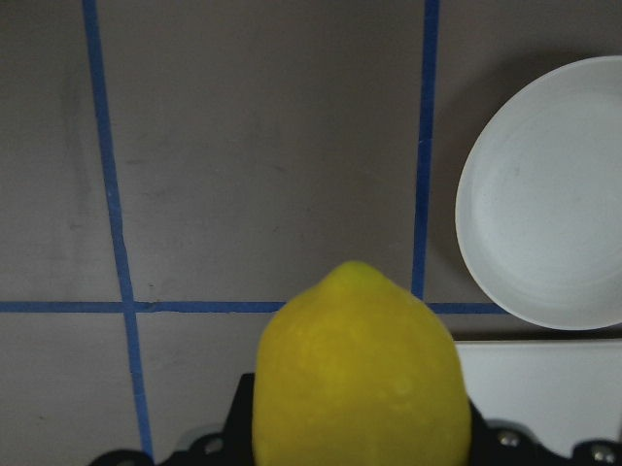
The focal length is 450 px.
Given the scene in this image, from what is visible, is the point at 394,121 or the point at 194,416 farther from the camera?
the point at 194,416

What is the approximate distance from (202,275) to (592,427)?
0.365 metres

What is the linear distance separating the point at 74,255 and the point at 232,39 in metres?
0.210

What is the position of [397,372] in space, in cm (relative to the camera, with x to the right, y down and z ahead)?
(2.1, 3.5, 11.3)

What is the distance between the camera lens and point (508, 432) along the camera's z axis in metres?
0.113

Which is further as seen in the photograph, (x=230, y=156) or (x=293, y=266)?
(x=293, y=266)

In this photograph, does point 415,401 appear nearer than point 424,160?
Yes

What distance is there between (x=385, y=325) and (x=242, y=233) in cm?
24.8

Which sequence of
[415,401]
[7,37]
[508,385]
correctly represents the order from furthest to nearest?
[508,385]
[7,37]
[415,401]

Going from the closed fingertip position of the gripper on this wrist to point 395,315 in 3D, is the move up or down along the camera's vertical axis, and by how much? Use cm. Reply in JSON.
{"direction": "up", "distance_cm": 3.5}

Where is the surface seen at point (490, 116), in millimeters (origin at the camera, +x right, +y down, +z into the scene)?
(128, -85, 327)

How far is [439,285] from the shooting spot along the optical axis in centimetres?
36.5

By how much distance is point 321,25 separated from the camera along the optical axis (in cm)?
31.3

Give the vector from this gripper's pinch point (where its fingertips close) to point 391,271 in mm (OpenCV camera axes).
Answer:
(51, -27, 202)

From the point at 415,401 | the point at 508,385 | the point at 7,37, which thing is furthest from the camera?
the point at 508,385

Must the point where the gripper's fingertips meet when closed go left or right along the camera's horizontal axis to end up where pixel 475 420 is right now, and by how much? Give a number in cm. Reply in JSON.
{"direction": "right", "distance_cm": 3.2}

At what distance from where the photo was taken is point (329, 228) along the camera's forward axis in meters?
0.353

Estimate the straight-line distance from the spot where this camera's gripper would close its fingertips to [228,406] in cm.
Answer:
27.1

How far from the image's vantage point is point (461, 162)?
0.337 m

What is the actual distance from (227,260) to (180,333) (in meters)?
0.078

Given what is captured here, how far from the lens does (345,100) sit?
326 millimetres

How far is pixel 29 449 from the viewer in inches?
16.39

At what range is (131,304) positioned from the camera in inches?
14.69

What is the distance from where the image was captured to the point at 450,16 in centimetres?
30.9

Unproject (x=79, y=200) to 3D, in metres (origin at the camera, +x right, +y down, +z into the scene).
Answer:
(-0.181, -0.025, 0.350)

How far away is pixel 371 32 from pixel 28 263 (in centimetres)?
32.1

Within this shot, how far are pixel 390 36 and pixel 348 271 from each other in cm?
23.2
